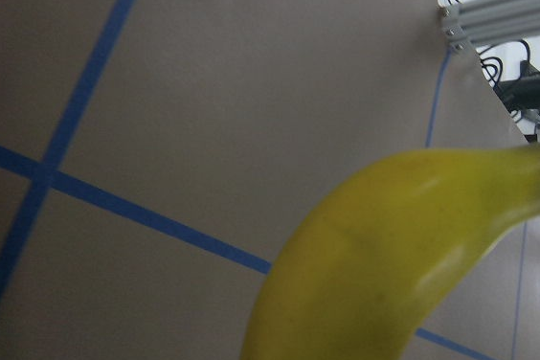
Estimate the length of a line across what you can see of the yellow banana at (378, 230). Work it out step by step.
True size ~ 5.0 cm
Endpoints: (337, 186), (443, 300)
Apparent size = sqrt((443 - 337)**2 + (300 - 186)**2) = 156 px
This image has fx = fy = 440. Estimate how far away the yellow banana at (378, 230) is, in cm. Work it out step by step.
Depth = focal length * true size / apparent size = 440 * 5.0 / 156 = 14.1 cm
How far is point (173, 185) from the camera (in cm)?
30.0
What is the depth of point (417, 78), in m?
0.544
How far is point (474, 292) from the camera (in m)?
0.641
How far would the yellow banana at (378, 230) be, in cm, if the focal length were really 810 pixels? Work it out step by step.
Depth = focal length * true size / apparent size = 810 * 5.0 / 156 = 26.0 cm
